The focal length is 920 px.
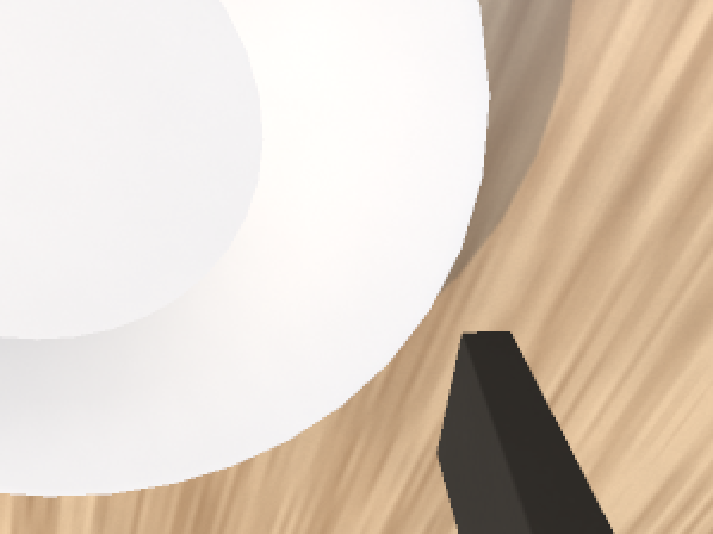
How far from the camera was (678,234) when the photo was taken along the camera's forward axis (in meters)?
0.209

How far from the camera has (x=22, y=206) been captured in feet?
0.603

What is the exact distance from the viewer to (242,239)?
193 mm

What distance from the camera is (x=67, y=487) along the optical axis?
8.49 inches

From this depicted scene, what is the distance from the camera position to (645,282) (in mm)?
216

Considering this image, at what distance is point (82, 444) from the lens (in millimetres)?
213

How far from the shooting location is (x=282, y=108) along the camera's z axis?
0.575 ft

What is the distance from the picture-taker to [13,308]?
199 mm

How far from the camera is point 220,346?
204 mm
